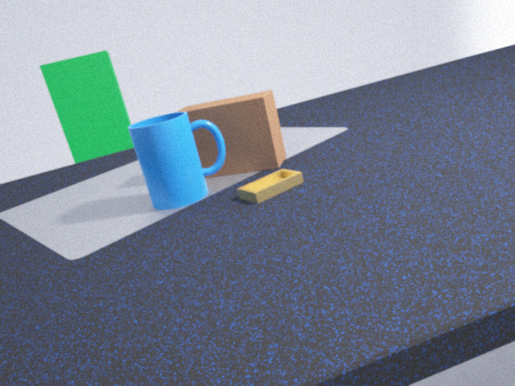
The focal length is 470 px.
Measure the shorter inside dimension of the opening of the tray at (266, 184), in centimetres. approx. 2.8 centimetres
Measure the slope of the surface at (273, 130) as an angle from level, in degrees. approx. 89°
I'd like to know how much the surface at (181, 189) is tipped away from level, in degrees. approx. 90°
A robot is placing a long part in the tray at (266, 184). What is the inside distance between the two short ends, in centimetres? approx. 6.1 centimetres
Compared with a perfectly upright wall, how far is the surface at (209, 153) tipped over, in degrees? approx. 0°
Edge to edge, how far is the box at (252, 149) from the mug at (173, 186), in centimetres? approx. 3.6 centimetres
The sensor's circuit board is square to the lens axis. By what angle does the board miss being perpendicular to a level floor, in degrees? approx. 19°
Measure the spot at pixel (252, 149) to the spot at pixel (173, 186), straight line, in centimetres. approx. 13.0 centimetres
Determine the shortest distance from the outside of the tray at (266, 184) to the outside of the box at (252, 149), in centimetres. approx. 4.7 centimetres
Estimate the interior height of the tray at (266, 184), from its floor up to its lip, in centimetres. approx. 0.8 centimetres
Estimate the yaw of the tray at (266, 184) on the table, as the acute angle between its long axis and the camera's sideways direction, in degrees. approx. 36°
